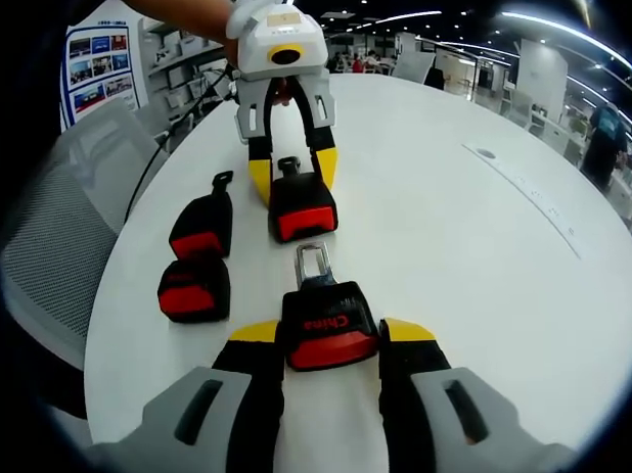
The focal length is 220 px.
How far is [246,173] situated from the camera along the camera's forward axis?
0.880ft

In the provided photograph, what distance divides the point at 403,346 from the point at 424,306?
0.061 meters

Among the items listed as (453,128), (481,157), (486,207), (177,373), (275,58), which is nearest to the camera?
(177,373)

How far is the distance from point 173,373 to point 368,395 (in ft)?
0.410

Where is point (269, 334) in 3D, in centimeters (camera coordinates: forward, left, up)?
(9.0, 2.1, -4.5)

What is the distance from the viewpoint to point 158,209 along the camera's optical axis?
0.233 metres

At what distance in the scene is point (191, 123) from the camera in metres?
1.863

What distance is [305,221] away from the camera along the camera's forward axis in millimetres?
166

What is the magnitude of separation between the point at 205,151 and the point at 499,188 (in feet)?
1.628

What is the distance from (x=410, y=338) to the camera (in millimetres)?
81

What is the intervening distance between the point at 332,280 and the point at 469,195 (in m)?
0.198

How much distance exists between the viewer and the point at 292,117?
442 mm

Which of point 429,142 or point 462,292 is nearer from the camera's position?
point 462,292

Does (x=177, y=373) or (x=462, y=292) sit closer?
(x=177, y=373)

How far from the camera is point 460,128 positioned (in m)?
0.391

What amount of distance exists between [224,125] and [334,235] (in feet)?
1.612

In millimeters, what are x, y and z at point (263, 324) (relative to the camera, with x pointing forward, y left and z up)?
(99, 26, -44)

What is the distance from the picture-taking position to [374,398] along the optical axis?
0.298ft

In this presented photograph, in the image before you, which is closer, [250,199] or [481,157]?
[250,199]

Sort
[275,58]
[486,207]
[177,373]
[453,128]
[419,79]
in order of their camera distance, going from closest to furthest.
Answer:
[177,373], [275,58], [486,207], [453,128], [419,79]

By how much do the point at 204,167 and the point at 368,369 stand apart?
13.44 inches

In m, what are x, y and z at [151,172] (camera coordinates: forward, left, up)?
(0.323, 0.325, 0.122)

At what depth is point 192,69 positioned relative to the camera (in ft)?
6.046
